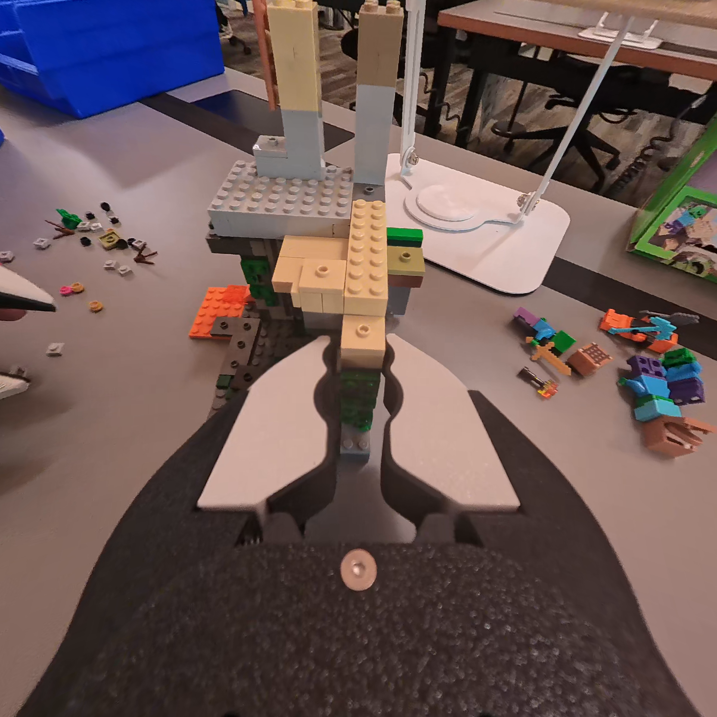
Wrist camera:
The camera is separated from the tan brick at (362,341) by 11.0 cm.
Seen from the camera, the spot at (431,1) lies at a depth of 129.2 cm.
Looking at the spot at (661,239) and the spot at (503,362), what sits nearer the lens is the spot at (503,362).
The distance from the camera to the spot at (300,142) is 13.9 cm.
